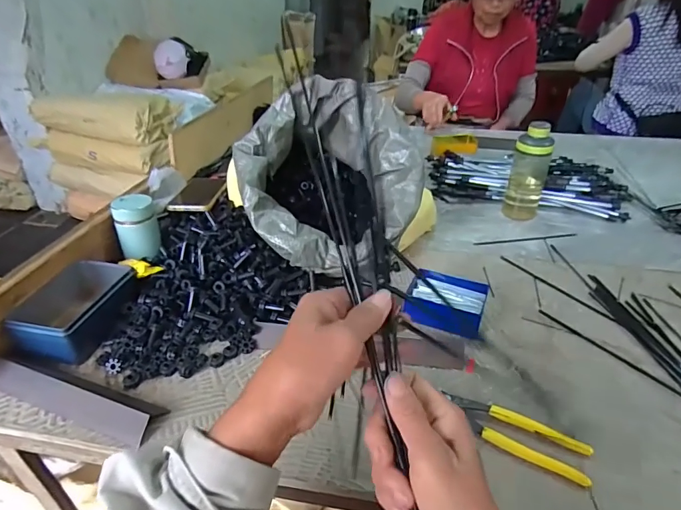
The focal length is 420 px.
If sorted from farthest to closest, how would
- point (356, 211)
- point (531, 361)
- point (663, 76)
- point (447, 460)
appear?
point (663, 76) > point (356, 211) > point (531, 361) > point (447, 460)

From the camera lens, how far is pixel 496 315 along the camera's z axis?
0.647m

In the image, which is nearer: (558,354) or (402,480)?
(402,480)

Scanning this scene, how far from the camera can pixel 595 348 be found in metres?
0.563

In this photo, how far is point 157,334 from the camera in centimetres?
57.3

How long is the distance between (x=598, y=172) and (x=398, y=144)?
2.285ft

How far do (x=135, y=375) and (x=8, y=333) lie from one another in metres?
0.181

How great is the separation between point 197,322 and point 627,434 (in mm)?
547

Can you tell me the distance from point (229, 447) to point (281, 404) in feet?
0.117

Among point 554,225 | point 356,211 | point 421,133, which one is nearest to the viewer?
point 356,211

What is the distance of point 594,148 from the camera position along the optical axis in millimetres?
1299

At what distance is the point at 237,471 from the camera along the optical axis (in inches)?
8.78

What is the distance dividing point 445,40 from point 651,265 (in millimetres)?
1174

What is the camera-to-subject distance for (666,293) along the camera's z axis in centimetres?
68.8

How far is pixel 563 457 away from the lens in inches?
17.61

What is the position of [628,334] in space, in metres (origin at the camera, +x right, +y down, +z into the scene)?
(0.416, 0.115, 0.605)

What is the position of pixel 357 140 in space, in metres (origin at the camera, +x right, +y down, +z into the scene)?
(0.031, -0.210, 0.767)

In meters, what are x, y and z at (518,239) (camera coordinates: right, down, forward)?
(0.360, -0.032, 0.849)

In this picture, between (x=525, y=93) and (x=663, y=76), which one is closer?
(x=525, y=93)

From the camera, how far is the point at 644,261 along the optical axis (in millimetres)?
773

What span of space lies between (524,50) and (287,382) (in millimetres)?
1802

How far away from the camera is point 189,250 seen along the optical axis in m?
0.694

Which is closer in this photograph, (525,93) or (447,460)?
(447,460)
